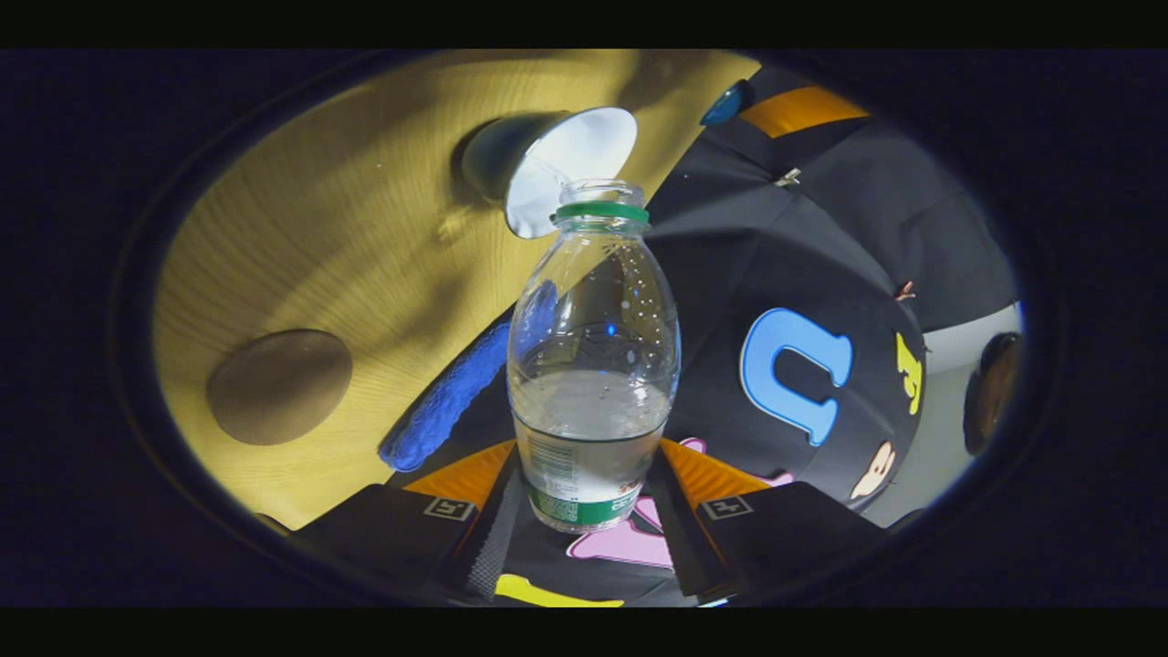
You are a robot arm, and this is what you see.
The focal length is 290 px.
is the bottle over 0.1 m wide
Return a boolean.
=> false
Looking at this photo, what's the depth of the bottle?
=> The bottle is at a depth of 0.092 m.
